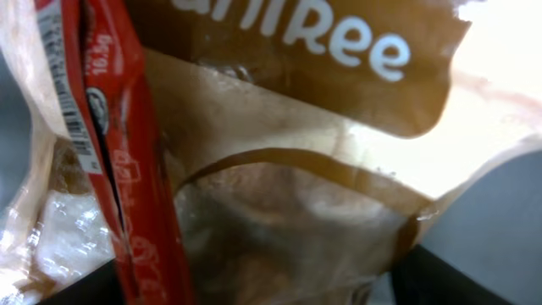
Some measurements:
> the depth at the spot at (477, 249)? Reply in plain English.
The spot at (477, 249) has a depth from the camera of 92 mm.
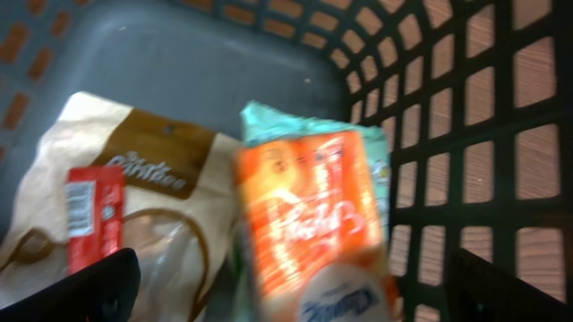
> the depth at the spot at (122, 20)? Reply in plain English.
The spot at (122, 20) has a depth from the camera of 239 mm.
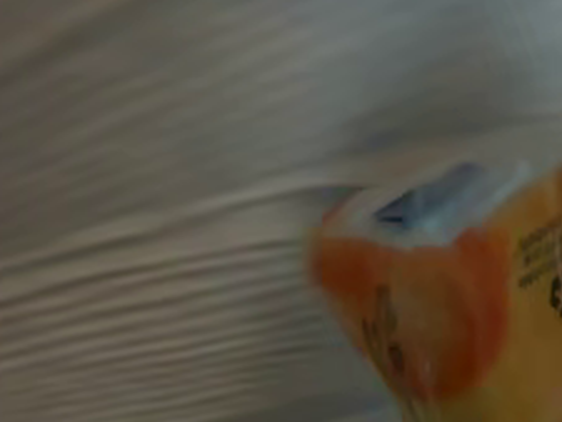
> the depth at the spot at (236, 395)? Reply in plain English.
The spot at (236, 395) has a depth from the camera of 280 mm.
